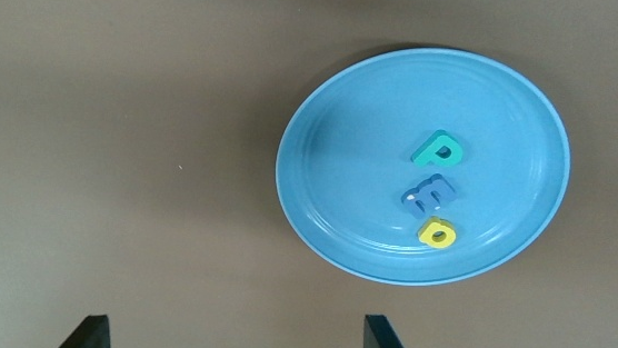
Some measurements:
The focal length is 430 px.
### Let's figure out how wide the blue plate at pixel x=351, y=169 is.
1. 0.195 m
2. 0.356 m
1

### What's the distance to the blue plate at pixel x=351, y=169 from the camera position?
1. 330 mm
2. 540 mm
1

